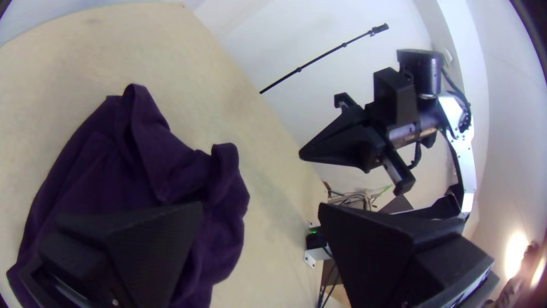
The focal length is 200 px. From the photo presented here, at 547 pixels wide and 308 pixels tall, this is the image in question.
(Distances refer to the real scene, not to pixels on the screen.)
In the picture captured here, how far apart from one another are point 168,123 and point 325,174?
7.174ft

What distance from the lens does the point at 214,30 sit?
44.23 inches

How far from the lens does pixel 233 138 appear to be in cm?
34.9

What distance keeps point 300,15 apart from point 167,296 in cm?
171.2

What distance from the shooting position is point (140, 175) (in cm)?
17.7

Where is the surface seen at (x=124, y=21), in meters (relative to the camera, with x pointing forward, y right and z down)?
(0.215, -0.232, -0.233)

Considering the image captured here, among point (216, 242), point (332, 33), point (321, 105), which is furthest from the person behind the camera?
point (321, 105)

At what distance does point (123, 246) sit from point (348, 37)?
174.1 cm

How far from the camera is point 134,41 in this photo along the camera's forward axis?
0.23 metres

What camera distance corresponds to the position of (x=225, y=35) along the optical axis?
4.676 feet

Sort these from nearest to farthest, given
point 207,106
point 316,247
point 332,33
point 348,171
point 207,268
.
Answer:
point 207,268 → point 207,106 → point 316,247 → point 332,33 → point 348,171

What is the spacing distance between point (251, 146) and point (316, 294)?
37.8 cm

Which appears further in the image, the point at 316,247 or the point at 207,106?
the point at 316,247

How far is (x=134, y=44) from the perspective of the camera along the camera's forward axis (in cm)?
22.7

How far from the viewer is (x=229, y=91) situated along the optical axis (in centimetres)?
39.2

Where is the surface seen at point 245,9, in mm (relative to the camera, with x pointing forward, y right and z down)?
(1082, -96, -1031)

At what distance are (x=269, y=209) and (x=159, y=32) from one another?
0.40 m

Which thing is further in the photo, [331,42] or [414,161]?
[331,42]

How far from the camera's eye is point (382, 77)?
0.17m

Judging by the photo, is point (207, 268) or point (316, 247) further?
point (316, 247)

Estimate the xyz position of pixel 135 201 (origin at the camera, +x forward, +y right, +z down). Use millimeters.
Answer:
(168, -125, 44)

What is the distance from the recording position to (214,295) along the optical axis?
0.20m

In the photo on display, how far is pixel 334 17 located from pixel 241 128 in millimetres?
1461
